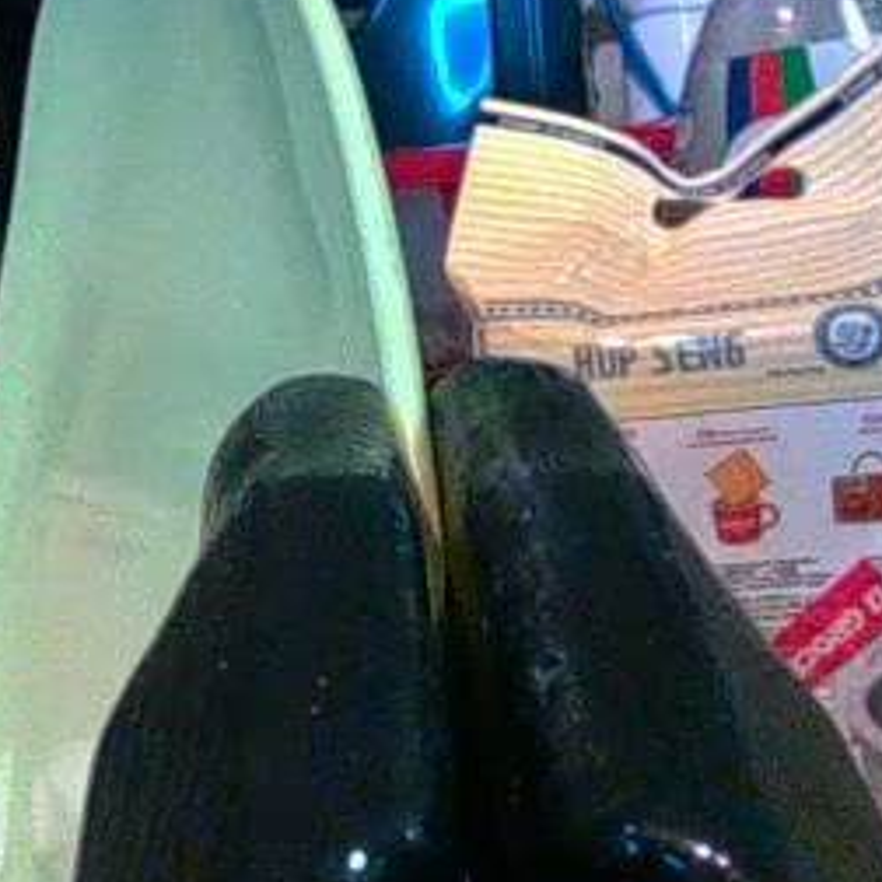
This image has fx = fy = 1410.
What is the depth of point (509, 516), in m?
0.072
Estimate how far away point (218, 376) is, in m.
0.178
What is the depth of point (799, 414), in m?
0.359
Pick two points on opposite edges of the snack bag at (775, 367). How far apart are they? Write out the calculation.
Actual size: about 15.2 cm
Edges: (732, 157), (839, 675)
Size in the image = sqrt((839 - 732)^2 + (675 - 157)^2) = 529 px
